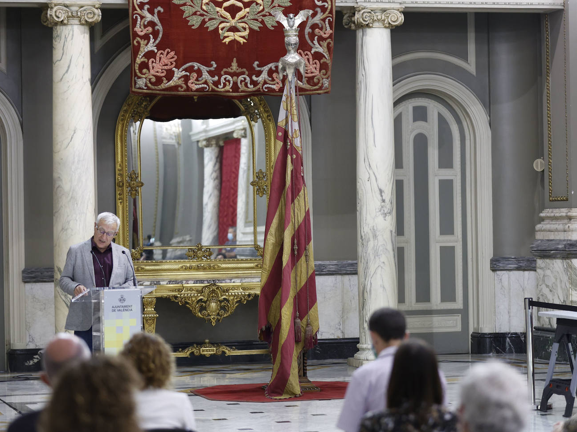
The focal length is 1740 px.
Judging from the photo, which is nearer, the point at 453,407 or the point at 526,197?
the point at 453,407

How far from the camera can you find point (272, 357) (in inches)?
539

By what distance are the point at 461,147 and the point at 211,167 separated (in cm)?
282

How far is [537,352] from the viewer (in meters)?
17.6

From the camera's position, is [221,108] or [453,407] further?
[221,108]

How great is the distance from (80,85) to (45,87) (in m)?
2.11

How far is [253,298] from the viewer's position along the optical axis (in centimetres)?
1809

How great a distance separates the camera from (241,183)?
1845 centimetres

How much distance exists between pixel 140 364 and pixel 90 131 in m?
9.73

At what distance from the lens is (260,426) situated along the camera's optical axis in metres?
11.5

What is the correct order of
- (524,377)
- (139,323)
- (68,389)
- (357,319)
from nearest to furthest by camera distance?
(68,389), (139,323), (524,377), (357,319)

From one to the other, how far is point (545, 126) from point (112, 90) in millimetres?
4501

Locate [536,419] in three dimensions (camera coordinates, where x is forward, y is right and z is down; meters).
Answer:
(11.89, 1.70, 1.39)

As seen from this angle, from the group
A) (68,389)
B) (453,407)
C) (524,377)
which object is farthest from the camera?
(524,377)

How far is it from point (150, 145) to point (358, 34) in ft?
9.51

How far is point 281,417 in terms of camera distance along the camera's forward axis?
12.1 m

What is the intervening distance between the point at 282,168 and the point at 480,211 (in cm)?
536

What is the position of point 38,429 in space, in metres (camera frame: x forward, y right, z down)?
(4.82, -0.69, 0.59)

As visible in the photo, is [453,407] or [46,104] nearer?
[453,407]

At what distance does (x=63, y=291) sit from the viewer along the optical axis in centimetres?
1140

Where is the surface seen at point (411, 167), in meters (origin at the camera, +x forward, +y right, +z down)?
(19.00, 1.35, -0.53)

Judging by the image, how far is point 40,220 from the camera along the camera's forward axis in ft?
57.0

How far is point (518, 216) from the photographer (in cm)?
1882
